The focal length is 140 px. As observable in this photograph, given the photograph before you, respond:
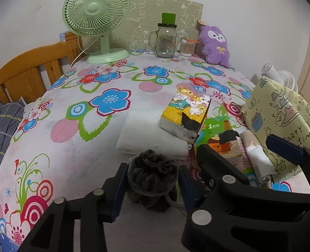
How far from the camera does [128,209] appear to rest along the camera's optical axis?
11.7 cm

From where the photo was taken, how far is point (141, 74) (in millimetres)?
346

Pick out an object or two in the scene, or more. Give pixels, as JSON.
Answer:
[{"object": "dark grey mesh bath pouf", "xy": [152, 176]}]

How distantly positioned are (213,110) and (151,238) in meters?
0.237

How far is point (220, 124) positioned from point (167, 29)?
420mm

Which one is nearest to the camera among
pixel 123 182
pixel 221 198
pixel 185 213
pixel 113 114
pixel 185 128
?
pixel 221 198

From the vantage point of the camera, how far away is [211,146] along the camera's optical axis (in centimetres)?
15.4

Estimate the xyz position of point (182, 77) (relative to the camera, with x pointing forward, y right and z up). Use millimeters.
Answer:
(347, 75, 134)

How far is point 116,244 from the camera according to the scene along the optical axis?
8.8 centimetres

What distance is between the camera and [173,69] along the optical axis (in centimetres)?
38.7

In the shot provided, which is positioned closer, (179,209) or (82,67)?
(179,209)

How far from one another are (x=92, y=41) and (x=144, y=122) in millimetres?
584

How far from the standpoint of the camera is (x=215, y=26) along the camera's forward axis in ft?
1.582

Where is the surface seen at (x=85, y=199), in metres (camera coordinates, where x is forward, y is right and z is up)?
(0.064, -0.041, -0.043)

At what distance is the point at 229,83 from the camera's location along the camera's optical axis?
360 millimetres

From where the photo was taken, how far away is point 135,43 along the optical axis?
0.547 m

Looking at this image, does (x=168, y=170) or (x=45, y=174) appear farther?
(x=45, y=174)

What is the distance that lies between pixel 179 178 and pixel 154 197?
0.025 m
